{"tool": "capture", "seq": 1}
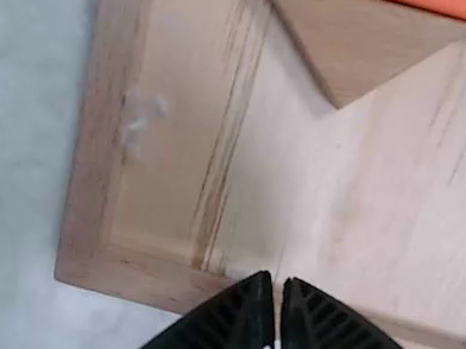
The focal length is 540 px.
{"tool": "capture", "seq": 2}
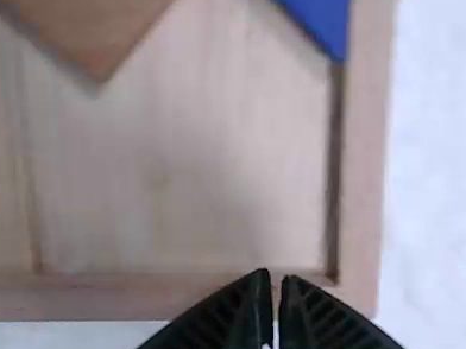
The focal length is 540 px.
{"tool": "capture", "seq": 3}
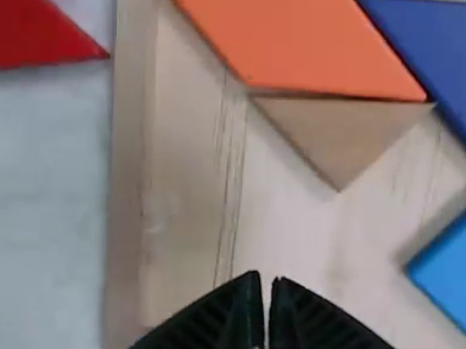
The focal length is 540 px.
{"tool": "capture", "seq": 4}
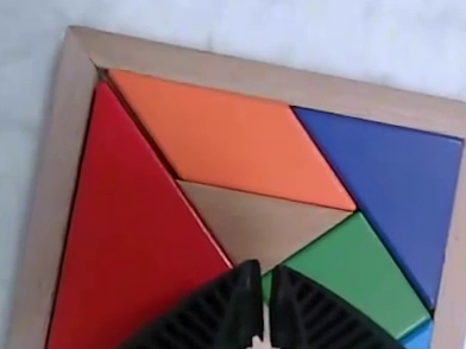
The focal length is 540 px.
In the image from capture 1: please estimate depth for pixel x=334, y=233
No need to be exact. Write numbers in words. Fourteen centimetres.
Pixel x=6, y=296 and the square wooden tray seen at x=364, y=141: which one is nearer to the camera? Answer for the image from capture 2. The square wooden tray seen at x=364, y=141.
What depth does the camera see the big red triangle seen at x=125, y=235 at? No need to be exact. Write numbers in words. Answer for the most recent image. Fifteen centimetres.
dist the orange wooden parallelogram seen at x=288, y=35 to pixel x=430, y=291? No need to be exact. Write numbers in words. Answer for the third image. Eight centimetres.
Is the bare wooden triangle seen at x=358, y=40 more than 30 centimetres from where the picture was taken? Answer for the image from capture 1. No.
